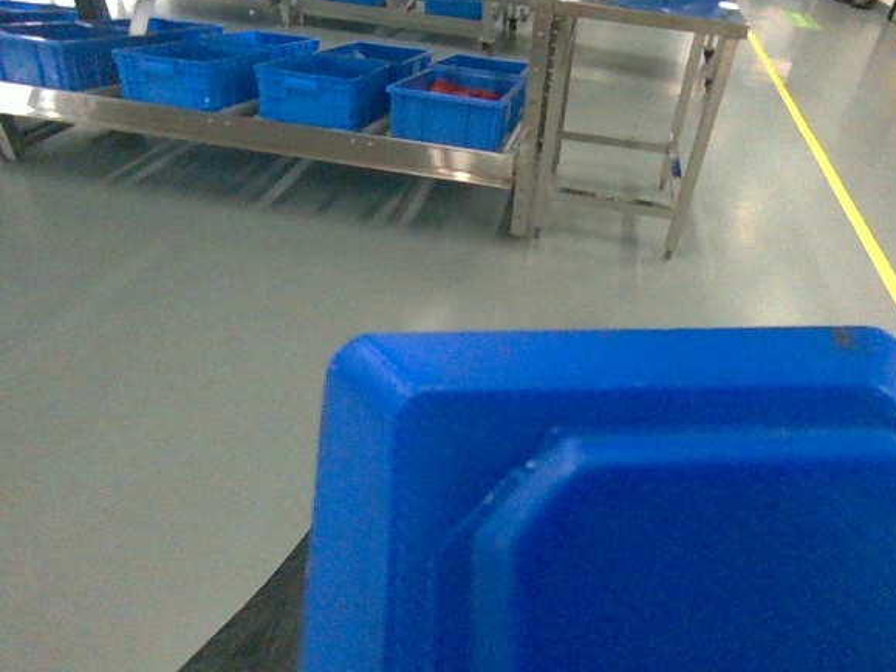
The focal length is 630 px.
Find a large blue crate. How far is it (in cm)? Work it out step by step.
Location: (318, 90)
Endpoints: (258, 82), (381, 97)
Span in pixels = sqrt((381 - 258)^2 + (97 - 82)^2) = 124 px
True span: about 39.0 cm
Distance from the camera = focal length * true span / span in pixels = 630 * 39.0 / 124 = 198.1 cm
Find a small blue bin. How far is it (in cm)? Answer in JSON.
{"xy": [191, 75], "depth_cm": 187.4}
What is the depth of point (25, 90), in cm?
197.0
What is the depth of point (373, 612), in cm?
6.3
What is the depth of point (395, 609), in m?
0.061
